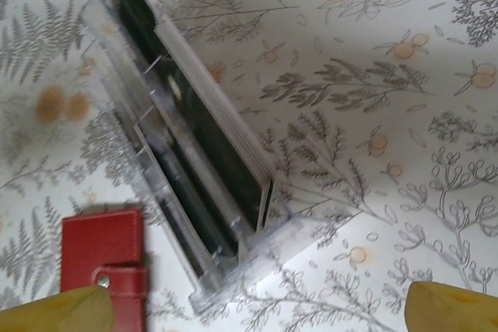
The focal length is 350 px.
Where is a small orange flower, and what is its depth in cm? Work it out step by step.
Position in the image: (49, 107)
Endpoints: (45, 123), (55, 85)
Size in pixels = √((55 - 45)² + (123 - 85)²) = 39 px
Physical size ≈ 3.8 cm
Depth = focal length · physical size / size in pixels = 350 · 3.8 / 39 = 34.1 cm
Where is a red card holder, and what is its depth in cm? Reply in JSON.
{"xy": [102, 244], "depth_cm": 26.0}
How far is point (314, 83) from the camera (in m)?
0.234
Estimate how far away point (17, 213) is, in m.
0.327
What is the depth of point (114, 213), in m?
0.264
